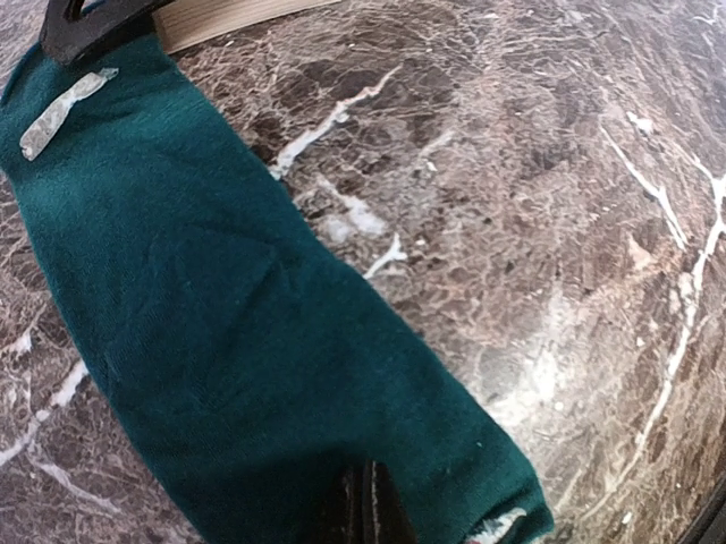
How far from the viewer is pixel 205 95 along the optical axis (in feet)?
0.420

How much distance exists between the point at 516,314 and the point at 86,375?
0.140 meters

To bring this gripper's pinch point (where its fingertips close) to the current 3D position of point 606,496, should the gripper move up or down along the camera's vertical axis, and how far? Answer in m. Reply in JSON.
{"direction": "down", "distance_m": 0.031}

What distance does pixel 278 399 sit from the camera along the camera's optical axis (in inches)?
3.79

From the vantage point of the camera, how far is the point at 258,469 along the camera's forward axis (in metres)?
0.092

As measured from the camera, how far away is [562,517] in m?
0.104

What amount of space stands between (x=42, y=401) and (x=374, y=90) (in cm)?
16.2

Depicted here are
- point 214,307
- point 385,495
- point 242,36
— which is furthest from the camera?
point 242,36

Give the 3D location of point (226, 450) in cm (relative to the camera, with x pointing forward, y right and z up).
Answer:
(9.2, -3.4, -4.7)

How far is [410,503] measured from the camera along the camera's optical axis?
93 mm

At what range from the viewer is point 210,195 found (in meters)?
0.109

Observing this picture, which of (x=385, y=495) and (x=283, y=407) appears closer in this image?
(x=385, y=495)

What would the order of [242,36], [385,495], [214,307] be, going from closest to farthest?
[385,495], [214,307], [242,36]

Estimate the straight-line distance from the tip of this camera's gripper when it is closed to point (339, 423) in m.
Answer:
0.016

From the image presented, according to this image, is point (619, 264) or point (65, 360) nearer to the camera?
point (65, 360)

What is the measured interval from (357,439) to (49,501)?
10.9 cm

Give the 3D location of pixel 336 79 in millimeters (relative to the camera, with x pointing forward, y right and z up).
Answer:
(135, -7, 73)

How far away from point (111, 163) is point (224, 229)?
50 mm

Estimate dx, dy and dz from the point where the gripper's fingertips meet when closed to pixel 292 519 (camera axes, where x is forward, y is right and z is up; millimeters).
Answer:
(0, -19, -15)

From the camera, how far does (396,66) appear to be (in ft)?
0.460

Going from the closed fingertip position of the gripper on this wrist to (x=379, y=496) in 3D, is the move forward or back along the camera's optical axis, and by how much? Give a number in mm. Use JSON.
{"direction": "back", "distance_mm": 19}

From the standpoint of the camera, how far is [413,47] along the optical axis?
144 millimetres

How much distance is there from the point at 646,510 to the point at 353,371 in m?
0.137

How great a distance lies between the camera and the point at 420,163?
5.09 inches

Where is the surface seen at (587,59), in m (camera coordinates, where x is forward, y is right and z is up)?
(0.160, 0.124, 0.114)

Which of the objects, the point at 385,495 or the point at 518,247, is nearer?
the point at 385,495
